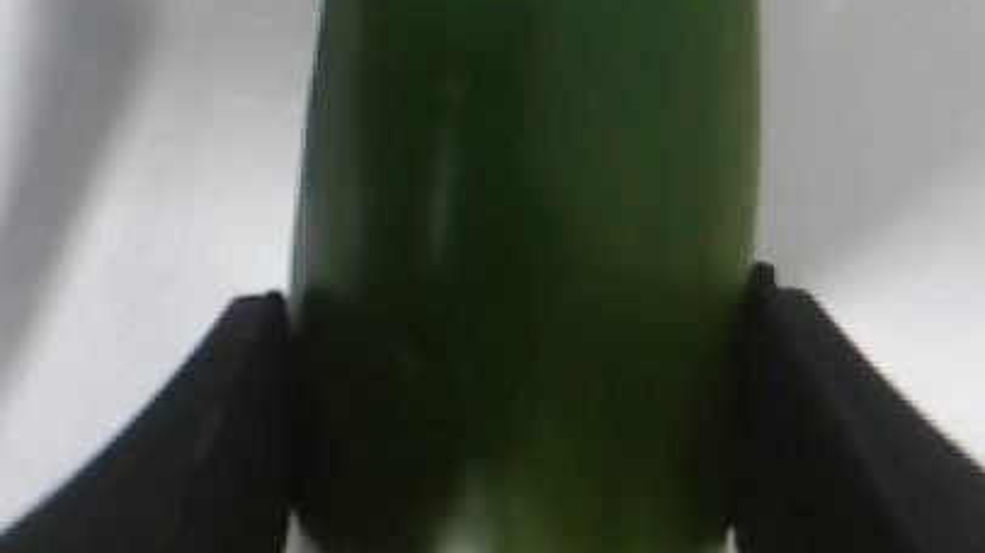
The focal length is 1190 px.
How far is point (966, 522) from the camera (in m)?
0.08
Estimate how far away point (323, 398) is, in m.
0.10
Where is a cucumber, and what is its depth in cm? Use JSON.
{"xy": [520, 253], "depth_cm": 9.7}
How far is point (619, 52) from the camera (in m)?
0.10
